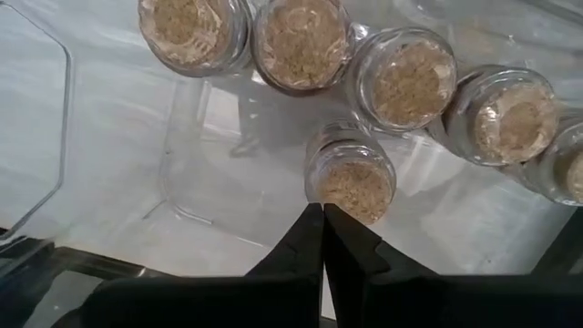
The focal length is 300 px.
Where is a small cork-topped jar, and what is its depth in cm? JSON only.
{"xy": [402, 76], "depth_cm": 10.3}
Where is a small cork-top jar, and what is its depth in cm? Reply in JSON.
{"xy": [495, 128], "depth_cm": 10.5}
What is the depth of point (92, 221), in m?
0.214
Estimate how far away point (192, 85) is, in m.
0.175
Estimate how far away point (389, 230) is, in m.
0.201
